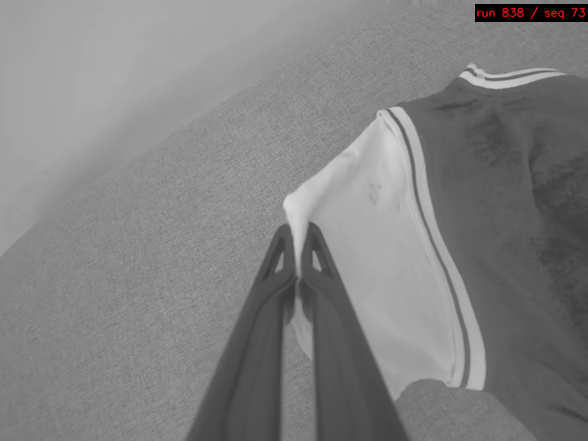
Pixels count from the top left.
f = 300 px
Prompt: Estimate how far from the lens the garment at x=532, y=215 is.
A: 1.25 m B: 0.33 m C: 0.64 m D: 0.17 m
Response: D

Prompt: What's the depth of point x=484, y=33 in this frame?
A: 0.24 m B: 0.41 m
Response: A

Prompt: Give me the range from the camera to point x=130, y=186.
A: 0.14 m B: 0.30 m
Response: B

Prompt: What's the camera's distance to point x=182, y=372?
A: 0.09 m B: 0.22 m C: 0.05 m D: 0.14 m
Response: B

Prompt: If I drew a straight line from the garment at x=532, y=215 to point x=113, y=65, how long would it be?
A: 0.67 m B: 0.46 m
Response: B

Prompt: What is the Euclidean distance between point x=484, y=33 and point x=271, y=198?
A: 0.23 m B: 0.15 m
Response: A

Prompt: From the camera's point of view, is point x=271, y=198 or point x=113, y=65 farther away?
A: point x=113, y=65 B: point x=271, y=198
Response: A

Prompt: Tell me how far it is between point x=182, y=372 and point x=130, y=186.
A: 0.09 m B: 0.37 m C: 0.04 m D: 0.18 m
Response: D

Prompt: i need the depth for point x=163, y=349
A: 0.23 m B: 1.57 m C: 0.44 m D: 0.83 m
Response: A

